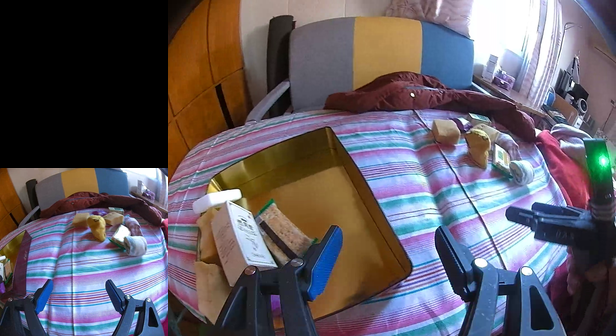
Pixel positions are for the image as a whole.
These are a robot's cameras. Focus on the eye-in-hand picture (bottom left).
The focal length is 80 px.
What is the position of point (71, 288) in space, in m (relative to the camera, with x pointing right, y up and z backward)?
(-0.026, -0.080, -0.160)

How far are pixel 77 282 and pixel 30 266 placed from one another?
17.1cm

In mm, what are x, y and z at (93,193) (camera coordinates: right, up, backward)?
(67, 398, -436)

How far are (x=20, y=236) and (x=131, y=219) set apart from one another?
0.48 metres

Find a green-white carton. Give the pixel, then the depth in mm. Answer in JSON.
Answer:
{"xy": [116, 210], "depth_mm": 300}

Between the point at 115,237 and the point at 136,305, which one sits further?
the point at 115,237

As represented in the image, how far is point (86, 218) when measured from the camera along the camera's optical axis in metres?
0.26

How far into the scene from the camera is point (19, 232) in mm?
404

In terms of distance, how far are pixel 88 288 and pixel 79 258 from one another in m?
0.08

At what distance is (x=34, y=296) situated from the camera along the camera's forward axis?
0.07 m

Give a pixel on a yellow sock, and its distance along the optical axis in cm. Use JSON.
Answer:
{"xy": [97, 227], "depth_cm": 20.8}

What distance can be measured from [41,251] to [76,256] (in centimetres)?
13.0

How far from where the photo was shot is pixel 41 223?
374 mm

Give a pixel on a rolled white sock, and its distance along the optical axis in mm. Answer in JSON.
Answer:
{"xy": [135, 244], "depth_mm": 168}

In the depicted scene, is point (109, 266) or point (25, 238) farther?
point (25, 238)

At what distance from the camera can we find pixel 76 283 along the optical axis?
0.17 meters

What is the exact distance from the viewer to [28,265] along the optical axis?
219 millimetres

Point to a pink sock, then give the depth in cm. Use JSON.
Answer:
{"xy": [133, 226], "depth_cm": 23.2}

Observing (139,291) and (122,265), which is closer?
(139,291)

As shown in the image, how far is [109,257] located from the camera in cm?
20.1

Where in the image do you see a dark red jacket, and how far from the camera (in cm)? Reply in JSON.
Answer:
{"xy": [105, 200], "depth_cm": 34.6}

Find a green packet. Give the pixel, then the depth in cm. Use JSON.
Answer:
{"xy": [119, 236], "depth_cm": 22.1}

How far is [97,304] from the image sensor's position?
13.5 cm
